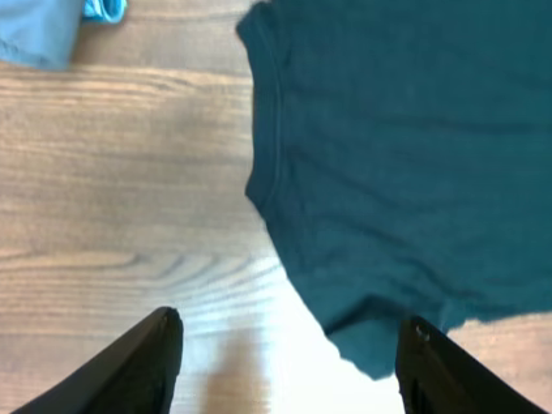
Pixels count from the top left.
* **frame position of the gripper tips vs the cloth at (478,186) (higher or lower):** lower
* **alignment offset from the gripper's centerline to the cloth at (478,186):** right: 6.6 in / down: 4.0 in
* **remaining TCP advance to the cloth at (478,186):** 10.6 in
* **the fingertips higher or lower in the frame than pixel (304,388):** higher
